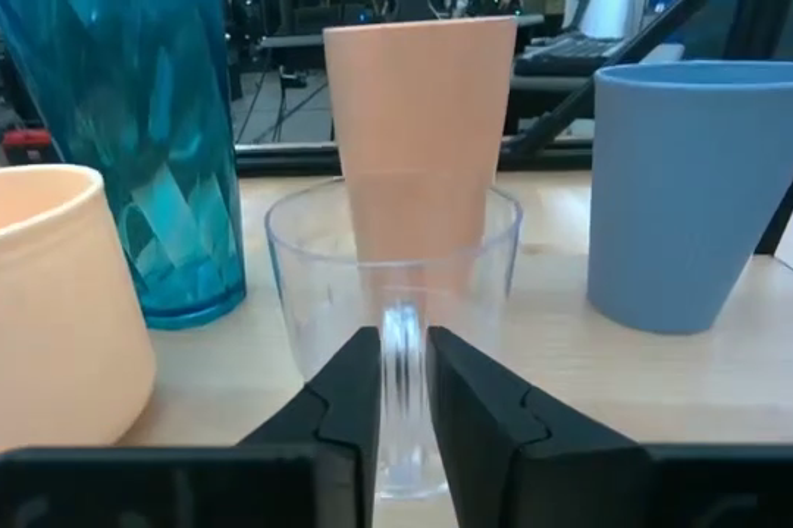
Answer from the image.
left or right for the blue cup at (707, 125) Right
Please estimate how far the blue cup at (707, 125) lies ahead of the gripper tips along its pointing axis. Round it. 3 inches
